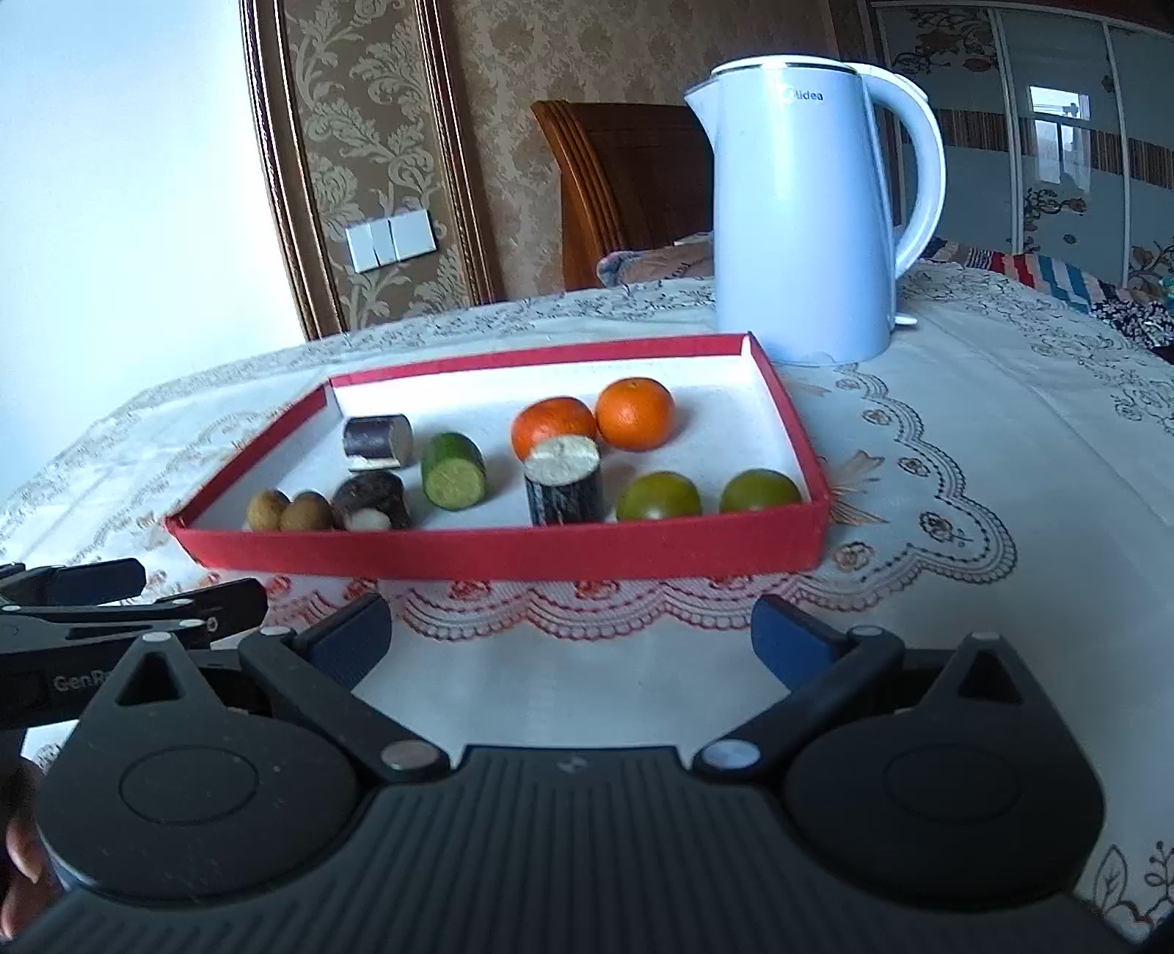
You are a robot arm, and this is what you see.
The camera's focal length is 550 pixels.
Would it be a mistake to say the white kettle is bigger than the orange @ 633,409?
no
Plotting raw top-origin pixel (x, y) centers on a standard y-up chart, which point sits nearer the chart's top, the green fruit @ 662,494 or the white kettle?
the green fruit
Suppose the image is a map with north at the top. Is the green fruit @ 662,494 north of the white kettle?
no
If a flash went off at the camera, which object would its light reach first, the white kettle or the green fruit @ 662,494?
the green fruit
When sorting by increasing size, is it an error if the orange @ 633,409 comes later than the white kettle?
yes
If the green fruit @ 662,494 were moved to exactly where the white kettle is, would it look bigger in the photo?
no
